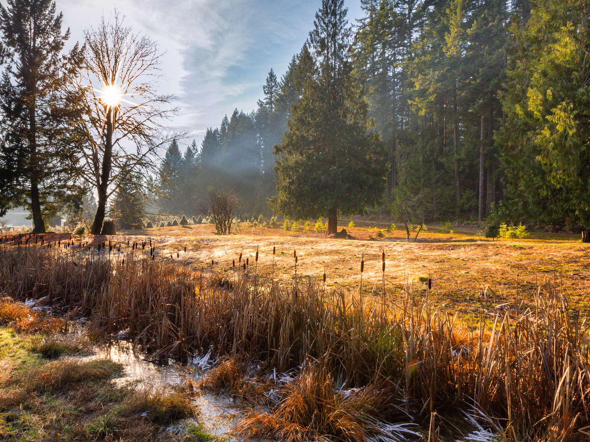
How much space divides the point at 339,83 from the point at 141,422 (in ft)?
75.9

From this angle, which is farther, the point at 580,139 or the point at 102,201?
the point at 102,201

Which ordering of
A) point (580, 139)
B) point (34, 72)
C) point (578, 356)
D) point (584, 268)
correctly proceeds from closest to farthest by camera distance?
point (578, 356) < point (584, 268) < point (580, 139) < point (34, 72)

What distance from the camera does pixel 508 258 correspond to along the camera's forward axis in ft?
22.0

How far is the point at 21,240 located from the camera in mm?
10231

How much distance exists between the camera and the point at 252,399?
3.01 m

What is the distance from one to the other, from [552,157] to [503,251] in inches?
275

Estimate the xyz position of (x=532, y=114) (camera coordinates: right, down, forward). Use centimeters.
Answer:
(886, -408, 1390)

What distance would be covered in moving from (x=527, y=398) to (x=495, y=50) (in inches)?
1342

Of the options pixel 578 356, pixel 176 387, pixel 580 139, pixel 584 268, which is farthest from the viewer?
pixel 580 139

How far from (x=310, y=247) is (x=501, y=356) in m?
6.93

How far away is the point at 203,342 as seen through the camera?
4182mm

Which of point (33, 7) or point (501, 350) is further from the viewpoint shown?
point (33, 7)

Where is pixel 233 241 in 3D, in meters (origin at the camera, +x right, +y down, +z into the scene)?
(-2.42, 0.78, 12.05)

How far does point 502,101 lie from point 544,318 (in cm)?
2155

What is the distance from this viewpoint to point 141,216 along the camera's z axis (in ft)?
57.8

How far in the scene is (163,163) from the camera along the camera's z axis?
17243 mm

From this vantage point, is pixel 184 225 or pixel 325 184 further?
pixel 184 225

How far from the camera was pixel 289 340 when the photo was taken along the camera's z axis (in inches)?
151

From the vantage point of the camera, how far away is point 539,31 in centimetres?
1519

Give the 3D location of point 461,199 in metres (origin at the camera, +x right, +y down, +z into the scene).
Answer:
(15.08, -1.95, 32.99)

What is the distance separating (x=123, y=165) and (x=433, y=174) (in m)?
28.3

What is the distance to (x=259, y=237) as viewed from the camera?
1340 centimetres
